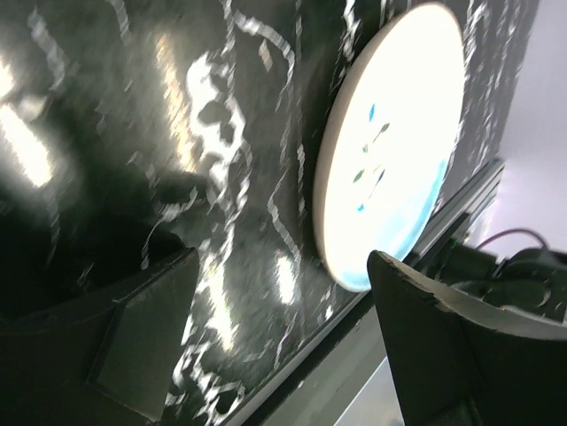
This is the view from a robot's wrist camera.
| the surface at (147, 56) distance to camera | 4.4 inches |
| the surface at (201, 383) distance to camera | 7.3 inches |
| the surface at (368, 235) distance to camera | 10.5 inches |
| the surface at (294, 385) distance to camera | 10.9 inches |
